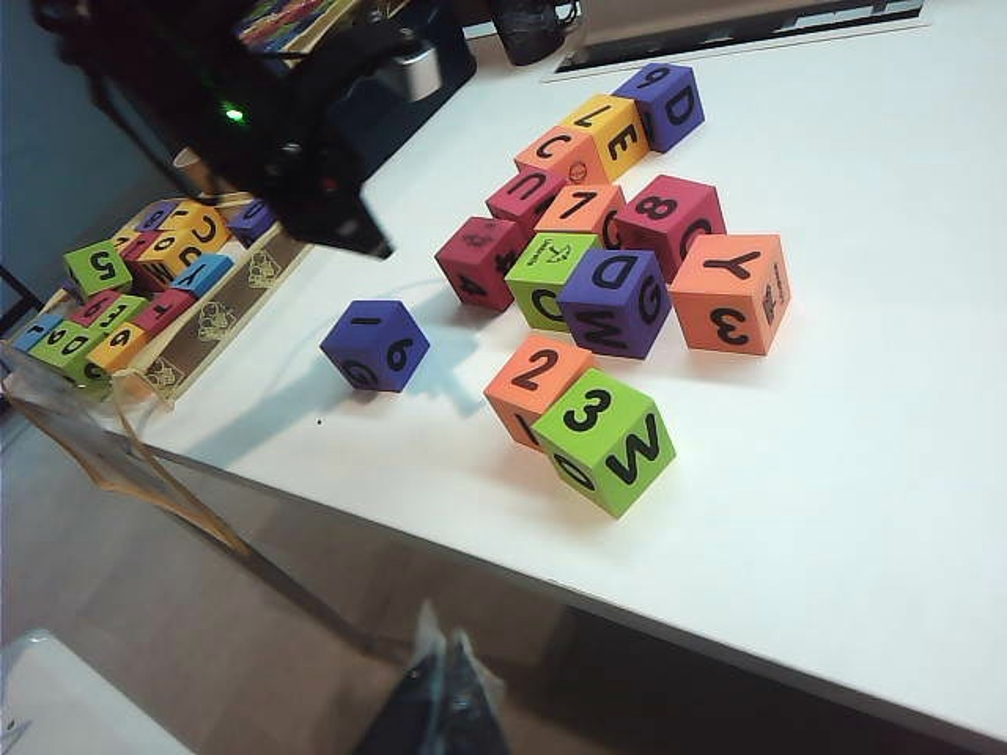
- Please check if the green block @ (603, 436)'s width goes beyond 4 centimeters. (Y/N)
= Y
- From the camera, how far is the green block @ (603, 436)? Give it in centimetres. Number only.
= 37.0
